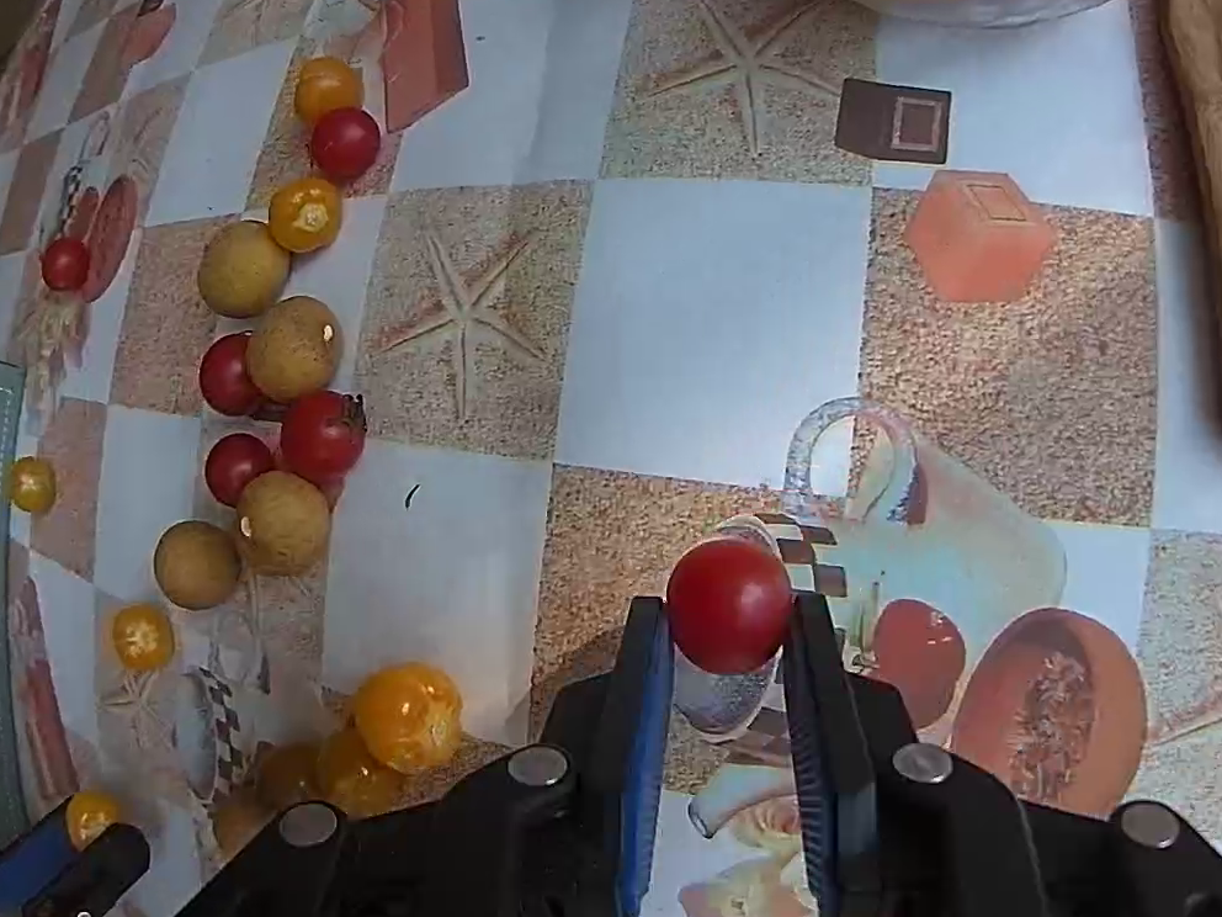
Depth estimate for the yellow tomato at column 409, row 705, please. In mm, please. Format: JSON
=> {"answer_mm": 145}
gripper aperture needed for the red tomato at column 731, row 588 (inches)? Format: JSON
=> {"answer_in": 0.7}
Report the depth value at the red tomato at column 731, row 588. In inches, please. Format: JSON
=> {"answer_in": 4.3}
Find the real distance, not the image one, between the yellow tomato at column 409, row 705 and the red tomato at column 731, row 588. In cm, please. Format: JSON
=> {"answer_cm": 8.4}
